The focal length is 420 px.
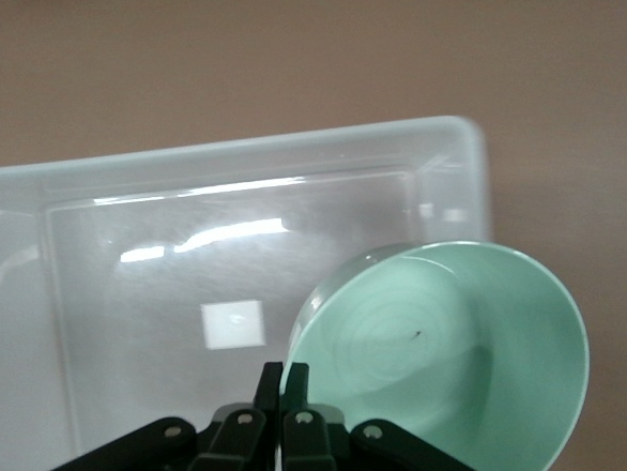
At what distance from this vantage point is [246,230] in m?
0.322

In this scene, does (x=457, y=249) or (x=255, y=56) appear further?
(x=255, y=56)

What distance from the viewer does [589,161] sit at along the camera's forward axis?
314mm

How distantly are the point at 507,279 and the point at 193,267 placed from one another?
23.5 cm

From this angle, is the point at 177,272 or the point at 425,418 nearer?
the point at 425,418

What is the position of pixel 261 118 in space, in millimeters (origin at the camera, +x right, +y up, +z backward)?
(-40, 90, -322)

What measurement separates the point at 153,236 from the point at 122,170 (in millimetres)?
89

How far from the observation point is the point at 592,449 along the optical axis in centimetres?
31.7

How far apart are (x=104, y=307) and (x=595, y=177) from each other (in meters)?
0.394

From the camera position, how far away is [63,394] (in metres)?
0.326

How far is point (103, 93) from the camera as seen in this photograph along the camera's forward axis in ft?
1.068

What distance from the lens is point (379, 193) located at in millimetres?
318

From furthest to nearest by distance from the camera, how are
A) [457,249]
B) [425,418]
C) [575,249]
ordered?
[575,249] → [425,418] → [457,249]

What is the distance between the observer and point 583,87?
314mm

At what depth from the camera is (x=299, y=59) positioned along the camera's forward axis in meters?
0.321

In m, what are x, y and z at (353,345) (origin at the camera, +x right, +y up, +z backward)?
(0.019, -0.051, -0.193)

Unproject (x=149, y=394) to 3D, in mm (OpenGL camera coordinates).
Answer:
(-132, -128, -327)

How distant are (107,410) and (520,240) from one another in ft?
1.157

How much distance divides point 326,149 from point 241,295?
14.1 cm

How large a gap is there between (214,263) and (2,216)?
0.153 m

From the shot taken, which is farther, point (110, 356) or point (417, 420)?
point (110, 356)

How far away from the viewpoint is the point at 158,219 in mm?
324

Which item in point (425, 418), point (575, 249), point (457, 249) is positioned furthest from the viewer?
point (575, 249)
